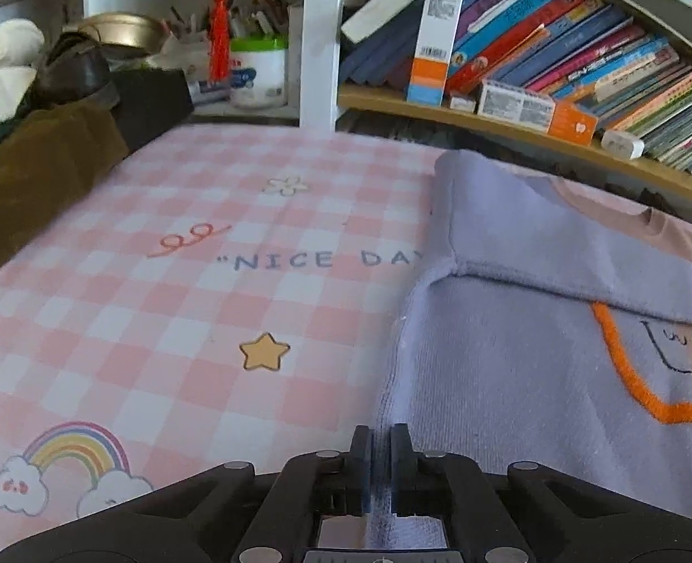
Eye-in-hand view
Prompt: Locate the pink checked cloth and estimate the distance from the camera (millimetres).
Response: x=170, y=305, 233 mm

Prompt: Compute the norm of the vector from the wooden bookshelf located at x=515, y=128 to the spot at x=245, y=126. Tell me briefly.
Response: Roughly 320 mm in a straight line.

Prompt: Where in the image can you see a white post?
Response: x=322, y=35

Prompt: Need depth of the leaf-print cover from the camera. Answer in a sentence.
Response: This photo doesn't show any leaf-print cover.

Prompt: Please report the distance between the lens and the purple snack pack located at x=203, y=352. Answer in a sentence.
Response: I don't see a purple snack pack.

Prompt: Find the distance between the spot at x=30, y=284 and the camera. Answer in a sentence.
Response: It's roughly 247 mm from the lens.

